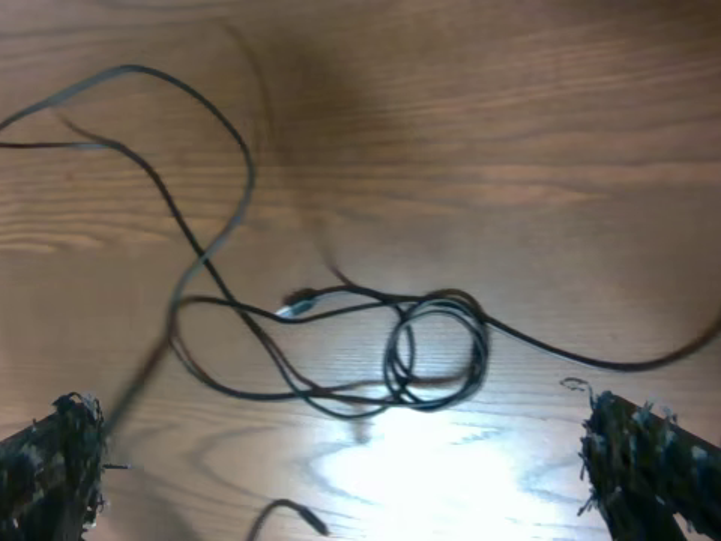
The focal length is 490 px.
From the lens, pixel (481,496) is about 0.412 meters away.
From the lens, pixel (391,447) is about 0.424 meters away.
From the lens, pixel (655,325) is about 0.372 meters away.
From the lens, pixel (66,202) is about 0.474 meters away.
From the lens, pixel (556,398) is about 0.392 meters away.
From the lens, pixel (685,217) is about 0.362 meters away.
